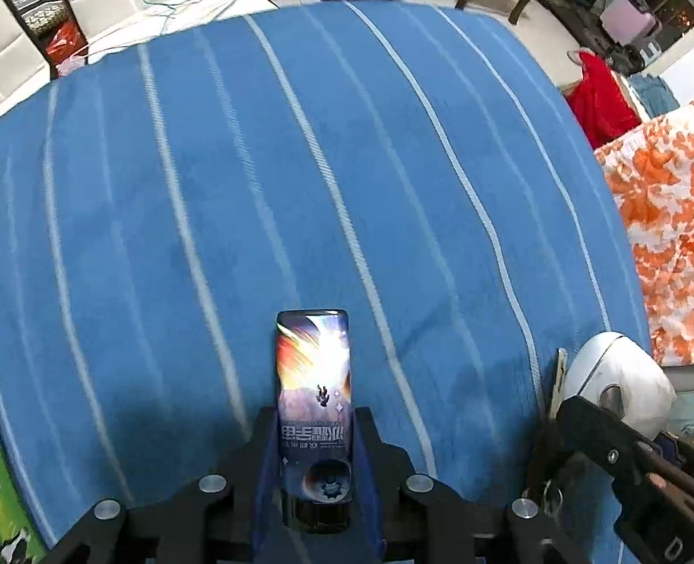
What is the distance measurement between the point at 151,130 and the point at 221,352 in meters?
0.117

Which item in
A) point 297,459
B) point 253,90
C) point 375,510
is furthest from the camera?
point 253,90

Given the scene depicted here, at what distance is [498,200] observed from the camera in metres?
0.165

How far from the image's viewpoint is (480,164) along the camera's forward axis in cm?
16.8

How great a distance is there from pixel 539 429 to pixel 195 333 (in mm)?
169

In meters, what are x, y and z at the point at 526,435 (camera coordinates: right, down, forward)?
(0.091, 0.072, 0.144)

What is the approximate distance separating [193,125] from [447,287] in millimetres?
142

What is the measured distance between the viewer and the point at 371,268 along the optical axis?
14.7 cm

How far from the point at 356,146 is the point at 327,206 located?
0.035 meters

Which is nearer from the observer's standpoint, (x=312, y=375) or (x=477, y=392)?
(x=312, y=375)

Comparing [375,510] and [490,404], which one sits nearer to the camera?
[375,510]

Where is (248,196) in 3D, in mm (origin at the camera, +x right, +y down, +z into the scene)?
(-42, -38, 145)

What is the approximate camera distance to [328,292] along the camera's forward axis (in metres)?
0.142

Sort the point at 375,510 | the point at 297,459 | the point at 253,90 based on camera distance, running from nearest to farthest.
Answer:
1. the point at 375,510
2. the point at 297,459
3. the point at 253,90

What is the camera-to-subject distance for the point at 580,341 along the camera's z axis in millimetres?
159

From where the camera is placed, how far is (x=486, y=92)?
0.181 meters

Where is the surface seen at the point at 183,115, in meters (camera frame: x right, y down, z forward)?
(-0.079, -0.087, 0.148)

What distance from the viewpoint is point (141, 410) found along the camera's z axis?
12.0 cm

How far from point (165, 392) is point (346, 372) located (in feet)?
0.248

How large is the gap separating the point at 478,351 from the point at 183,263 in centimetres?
13.4

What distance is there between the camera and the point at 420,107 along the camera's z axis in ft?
0.555

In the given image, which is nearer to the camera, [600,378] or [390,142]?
[600,378]

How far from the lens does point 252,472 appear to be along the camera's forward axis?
0.076 m
